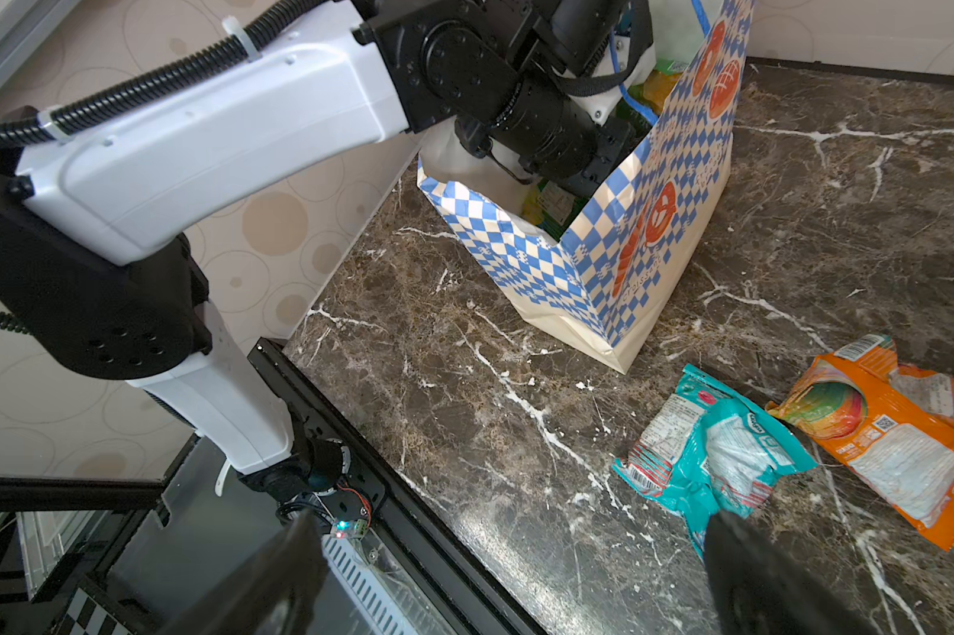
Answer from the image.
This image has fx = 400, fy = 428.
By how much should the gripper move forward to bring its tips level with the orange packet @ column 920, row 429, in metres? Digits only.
0.18
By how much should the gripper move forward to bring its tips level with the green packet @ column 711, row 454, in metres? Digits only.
0.21
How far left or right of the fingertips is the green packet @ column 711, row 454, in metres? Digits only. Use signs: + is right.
0.18
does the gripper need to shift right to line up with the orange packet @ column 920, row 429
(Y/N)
Y
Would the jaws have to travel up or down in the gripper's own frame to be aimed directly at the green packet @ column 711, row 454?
down
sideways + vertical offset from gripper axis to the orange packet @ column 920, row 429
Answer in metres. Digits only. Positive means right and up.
(0.31, -0.13)
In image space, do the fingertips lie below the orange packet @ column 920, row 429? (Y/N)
Y
